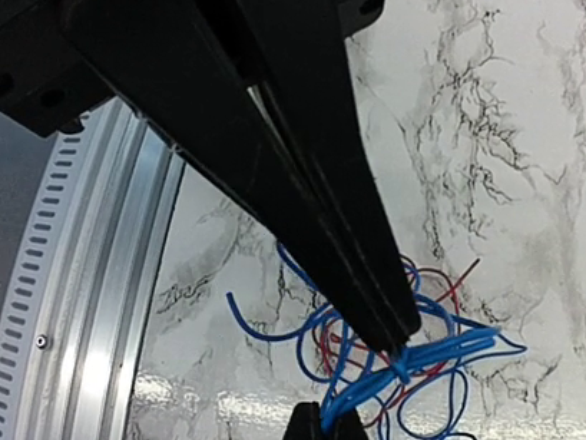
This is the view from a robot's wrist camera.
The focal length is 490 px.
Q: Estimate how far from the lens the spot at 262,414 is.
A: about 27.3 cm
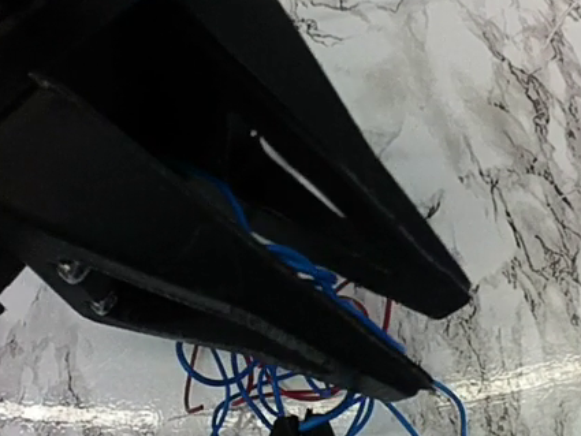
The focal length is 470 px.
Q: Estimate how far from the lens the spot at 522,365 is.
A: about 16.3 cm
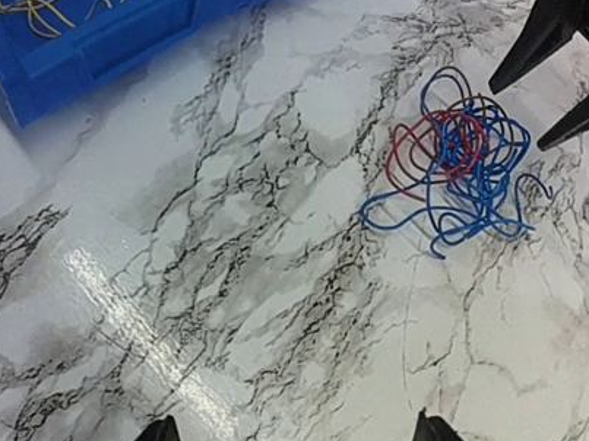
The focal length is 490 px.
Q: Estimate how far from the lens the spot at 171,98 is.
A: about 27.0 cm
